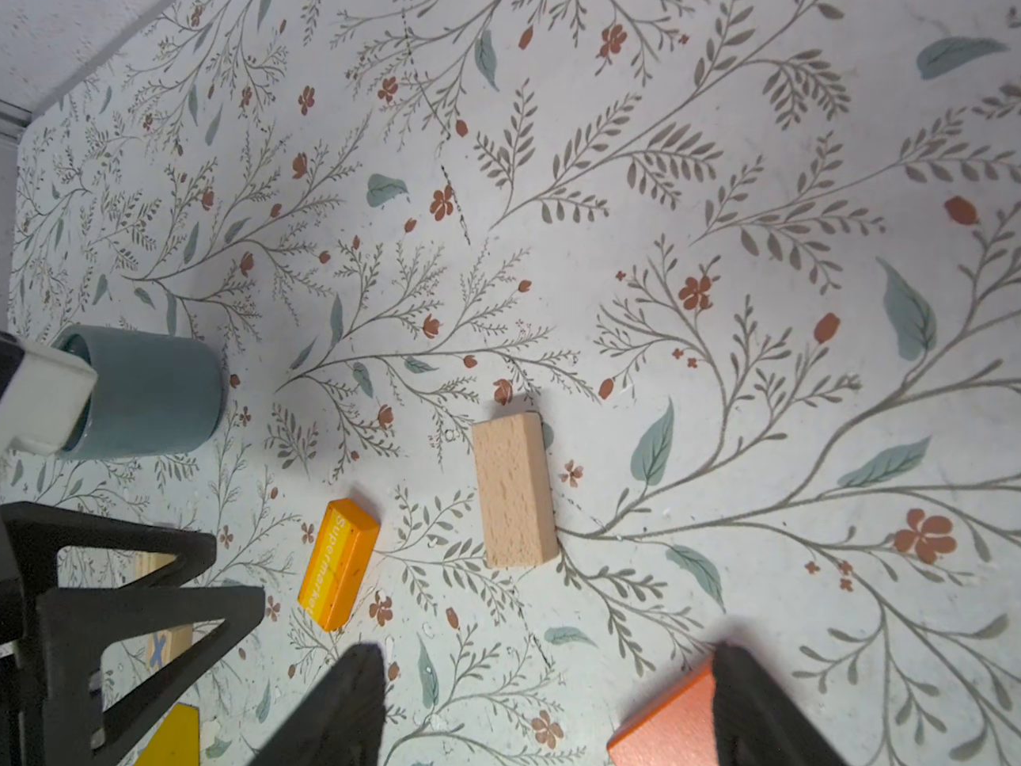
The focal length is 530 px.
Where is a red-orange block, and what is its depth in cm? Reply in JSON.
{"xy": [661, 748], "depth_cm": 19.0}
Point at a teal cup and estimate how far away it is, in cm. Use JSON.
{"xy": [154, 404], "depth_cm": 32.4}
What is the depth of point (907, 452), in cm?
17.2
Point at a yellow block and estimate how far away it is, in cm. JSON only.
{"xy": [350, 533], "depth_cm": 27.5}
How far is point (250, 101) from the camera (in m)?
0.37
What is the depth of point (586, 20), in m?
0.24
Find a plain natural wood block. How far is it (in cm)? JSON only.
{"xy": [508, 440], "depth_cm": 23.1}
